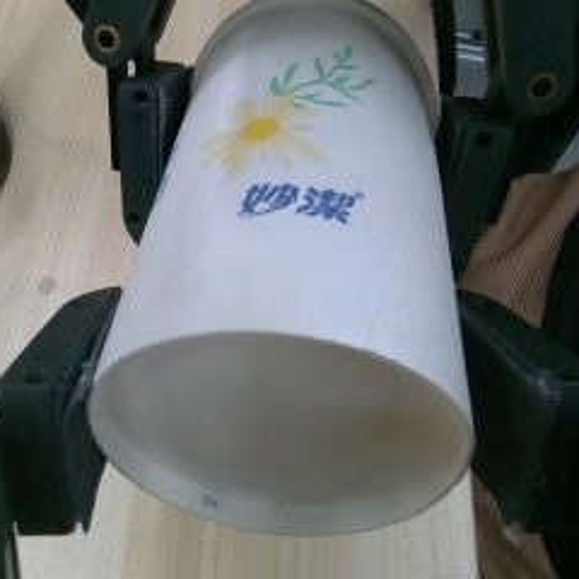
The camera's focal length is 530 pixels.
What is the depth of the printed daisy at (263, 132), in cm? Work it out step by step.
True span ≈ 1.5 cm
Endpoints: (205, 143), (309, 125)
Span in the image = √((309 − 205)² + (143 − 125)²) = 106 px
Depth = focal length × true span ÷ span in the image = 530 × 1.5 ÷ 106 = 7.5 cm
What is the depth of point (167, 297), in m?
0.06
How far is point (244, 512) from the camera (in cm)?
8.0
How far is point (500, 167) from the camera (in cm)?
9.5
